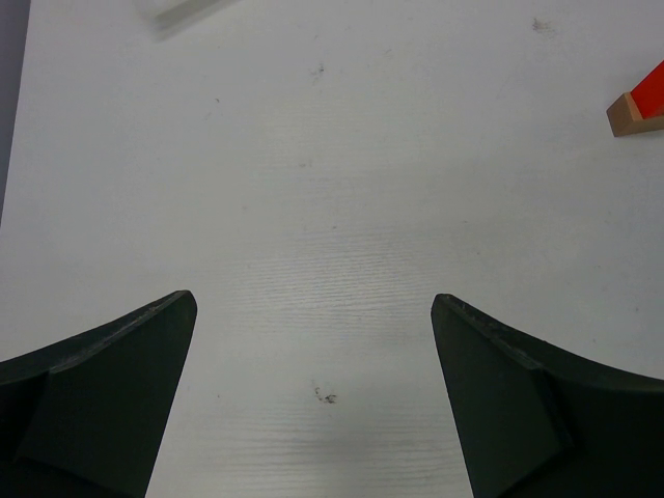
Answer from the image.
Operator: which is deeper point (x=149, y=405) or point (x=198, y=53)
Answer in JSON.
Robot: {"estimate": "point (x=198, y=53)"}
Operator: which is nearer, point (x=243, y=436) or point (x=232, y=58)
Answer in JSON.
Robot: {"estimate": "point (x=243, y=436)"}
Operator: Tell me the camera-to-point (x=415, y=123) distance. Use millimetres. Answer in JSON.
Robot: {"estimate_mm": 336}
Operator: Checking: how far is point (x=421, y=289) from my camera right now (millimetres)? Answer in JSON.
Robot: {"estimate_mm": 308}
